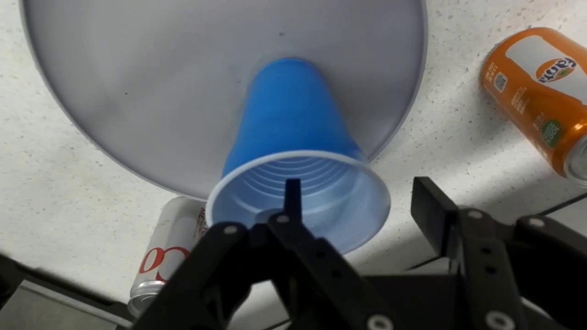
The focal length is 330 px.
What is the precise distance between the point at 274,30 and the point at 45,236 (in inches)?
13.91

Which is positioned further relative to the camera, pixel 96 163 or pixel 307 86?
pixel 96 163

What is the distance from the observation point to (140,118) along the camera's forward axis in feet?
0.890

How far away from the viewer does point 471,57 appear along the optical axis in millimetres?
245

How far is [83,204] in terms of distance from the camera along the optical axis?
0.343m

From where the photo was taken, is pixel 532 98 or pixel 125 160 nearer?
pixel 532 98

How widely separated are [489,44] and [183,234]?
28.7cm

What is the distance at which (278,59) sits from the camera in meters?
0.239

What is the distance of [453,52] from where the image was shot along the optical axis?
243 mm

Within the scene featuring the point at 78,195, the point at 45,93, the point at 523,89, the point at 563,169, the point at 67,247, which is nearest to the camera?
the point at 563,169

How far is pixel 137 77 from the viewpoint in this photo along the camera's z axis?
248 millimetres

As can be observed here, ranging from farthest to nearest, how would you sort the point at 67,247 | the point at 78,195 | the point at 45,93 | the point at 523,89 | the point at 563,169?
1. the point at 67,247
2. the point at 78,195
3. the point at 45,93
4. the point at 523,89
5. the point at 563,169

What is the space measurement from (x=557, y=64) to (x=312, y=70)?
5.72 inches

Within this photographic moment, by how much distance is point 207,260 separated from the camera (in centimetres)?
10.0

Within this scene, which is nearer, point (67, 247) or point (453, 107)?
point (453, 107)

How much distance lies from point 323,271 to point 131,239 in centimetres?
35.9

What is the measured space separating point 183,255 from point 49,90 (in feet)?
0.524

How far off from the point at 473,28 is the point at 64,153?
346 mm

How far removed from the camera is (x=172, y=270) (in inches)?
10.69

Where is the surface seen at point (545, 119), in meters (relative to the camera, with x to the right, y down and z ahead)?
(0.138, -0.023, 0.186)

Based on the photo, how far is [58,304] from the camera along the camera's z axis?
1.346ft

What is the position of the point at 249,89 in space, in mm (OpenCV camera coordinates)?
(-36, -55, 254)

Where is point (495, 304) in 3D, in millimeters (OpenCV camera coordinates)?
(43, 31, 72)
